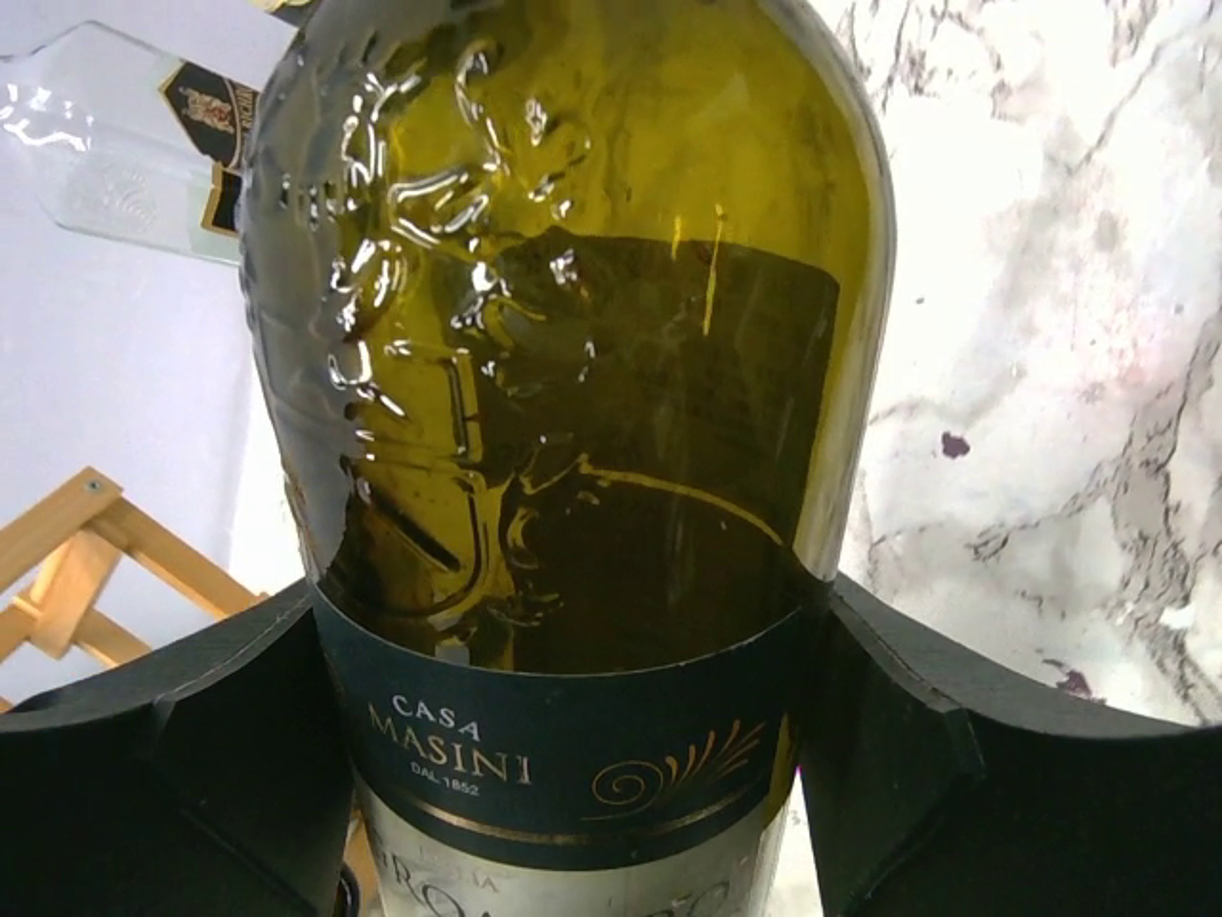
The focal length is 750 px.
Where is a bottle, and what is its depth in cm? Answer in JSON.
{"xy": [125, 134], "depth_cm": 28.5}
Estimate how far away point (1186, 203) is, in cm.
20.6
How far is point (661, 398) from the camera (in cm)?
6.9
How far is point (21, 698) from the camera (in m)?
0.557
